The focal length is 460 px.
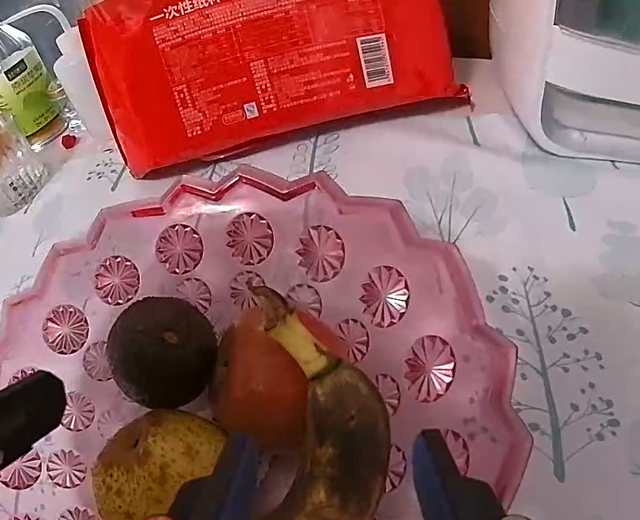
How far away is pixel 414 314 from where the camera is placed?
0.201 metres

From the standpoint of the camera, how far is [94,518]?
184 mm

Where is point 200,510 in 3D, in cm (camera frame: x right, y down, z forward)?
(-2.3, 4.6, 7.2)

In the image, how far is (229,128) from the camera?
1.098 ft

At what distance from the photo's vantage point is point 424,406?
0.595 feet

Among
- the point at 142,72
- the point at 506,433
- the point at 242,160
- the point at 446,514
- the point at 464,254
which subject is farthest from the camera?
the point at 242,160

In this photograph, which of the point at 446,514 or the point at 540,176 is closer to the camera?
the point at 446,514

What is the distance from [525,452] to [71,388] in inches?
9.21

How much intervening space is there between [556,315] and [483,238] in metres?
0.070

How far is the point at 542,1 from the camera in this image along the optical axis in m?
0.226

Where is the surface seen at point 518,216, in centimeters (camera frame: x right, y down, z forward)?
(13.5, -3.3, 28.7)

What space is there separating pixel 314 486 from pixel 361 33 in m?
0.303

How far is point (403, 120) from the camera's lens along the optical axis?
0.370m

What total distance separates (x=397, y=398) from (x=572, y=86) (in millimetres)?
234

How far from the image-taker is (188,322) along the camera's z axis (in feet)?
0.631

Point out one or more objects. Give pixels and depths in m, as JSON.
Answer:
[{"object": "pink plastic fruit plate", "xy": [451, 288], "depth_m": 0.187}, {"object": "red apple", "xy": [259, 388], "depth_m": 0.177}, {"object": "spotted yellow pear", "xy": [152, 469], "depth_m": 0.155}, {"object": "browned banana", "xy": [333, 473], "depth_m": 0.152}, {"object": "dark avocado", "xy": [161, 351], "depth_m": 0.180}]

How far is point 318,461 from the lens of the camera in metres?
0.155

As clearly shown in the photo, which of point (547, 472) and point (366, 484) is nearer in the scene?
point (366, 484)
